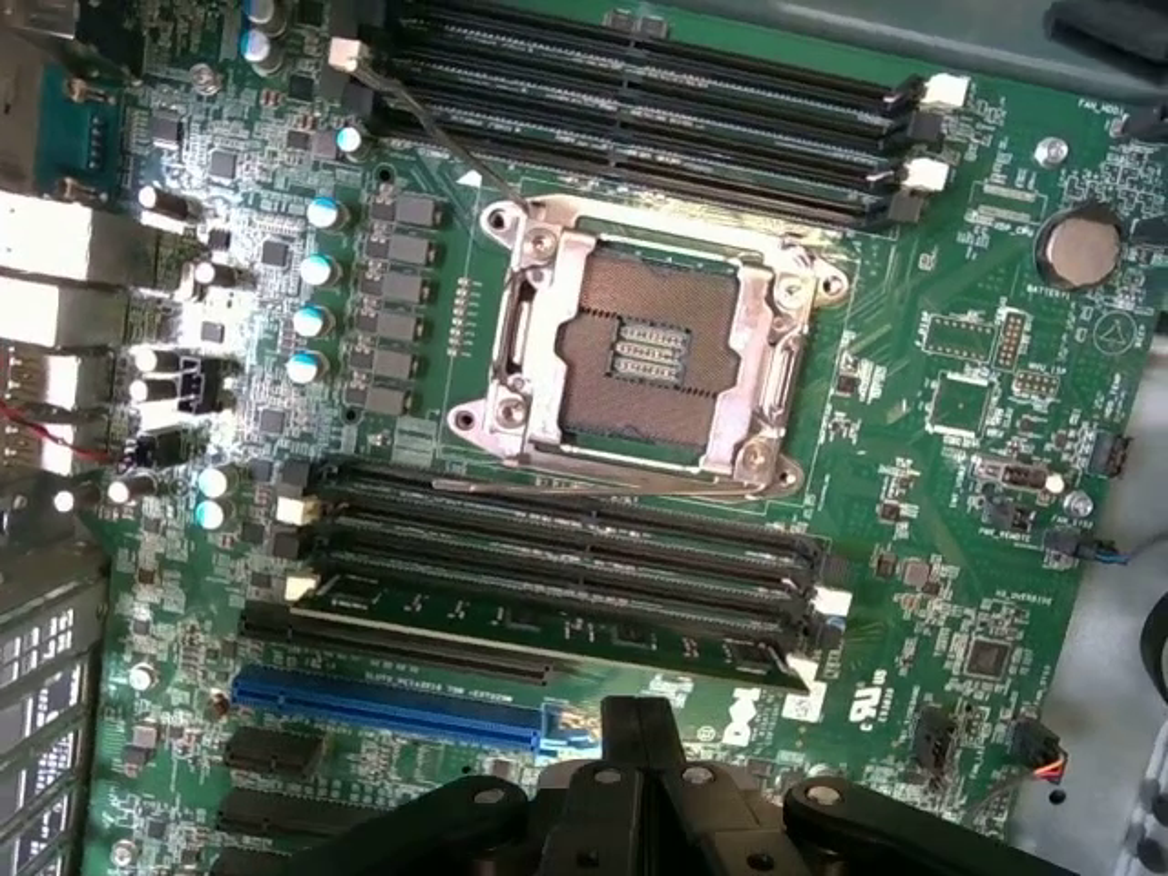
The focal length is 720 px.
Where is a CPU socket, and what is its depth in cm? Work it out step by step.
Pixel: (650, 336)
Opposite edges: (498, 325), (794, 382)
Size in the image = sqrt((794 - 498)^2 + (382 - 325)^2) = 301 px
Real size: about 8.3 cm
Depth = focal length * real size / size in the image = 720 * 8.3 / 301 = 19.9 cm
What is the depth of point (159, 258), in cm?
19.6
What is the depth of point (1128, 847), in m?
0.241
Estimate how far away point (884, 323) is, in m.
0.203
